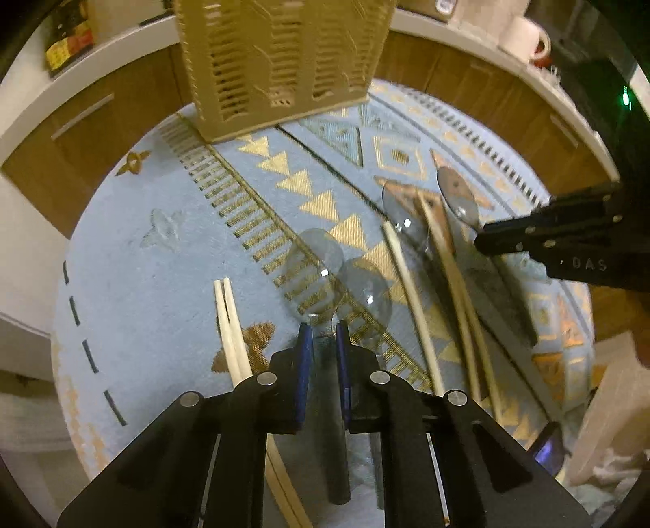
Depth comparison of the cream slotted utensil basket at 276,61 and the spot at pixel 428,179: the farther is the spot at pixel 428,179.
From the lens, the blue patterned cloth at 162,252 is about 14.6 cm away.
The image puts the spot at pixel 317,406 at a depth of 12.5 cm.
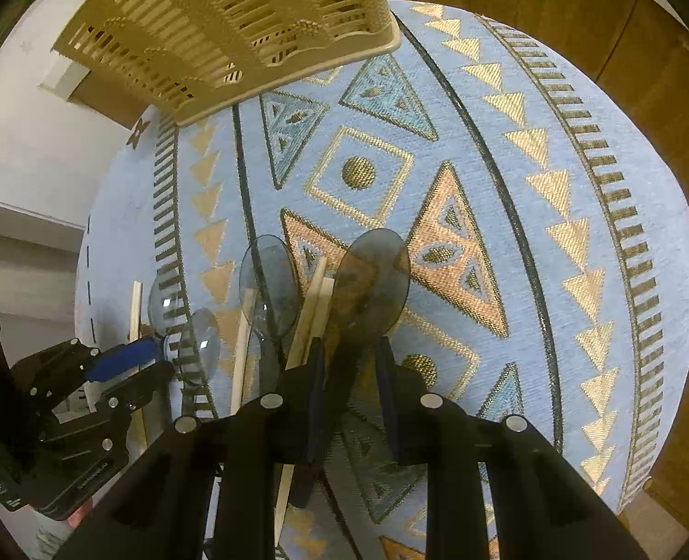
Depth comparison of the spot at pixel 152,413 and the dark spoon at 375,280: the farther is the spot at pixel 152,413.
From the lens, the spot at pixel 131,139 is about 21.1 cm away.
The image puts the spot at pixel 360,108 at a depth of 14.0 cm.
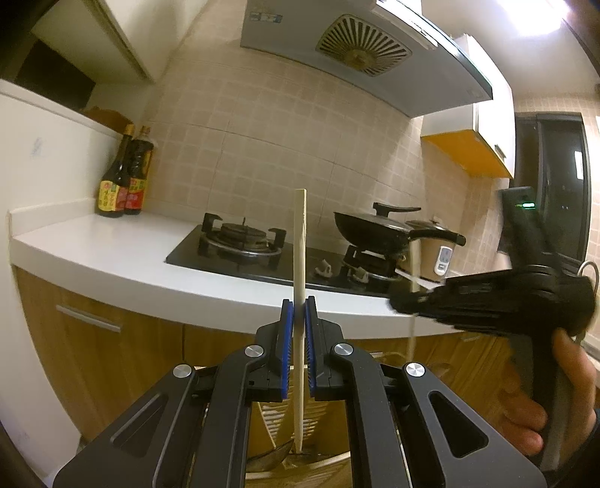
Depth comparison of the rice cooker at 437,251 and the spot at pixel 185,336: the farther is the rice cooker at 437,251.
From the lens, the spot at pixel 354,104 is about 86.8 cm away.
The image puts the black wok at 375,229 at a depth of 63.1 cm.
